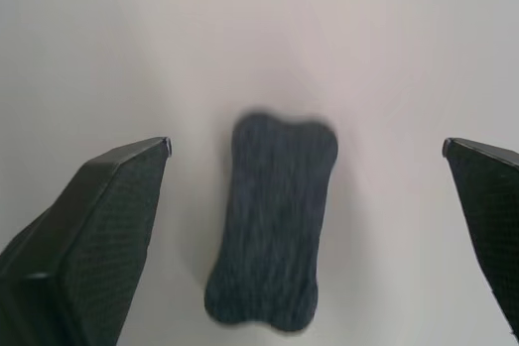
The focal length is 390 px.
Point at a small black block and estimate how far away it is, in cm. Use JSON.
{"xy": [270, 218], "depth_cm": 12.5}
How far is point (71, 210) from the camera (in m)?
0.063
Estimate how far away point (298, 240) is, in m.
0.124
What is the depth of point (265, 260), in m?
0.120
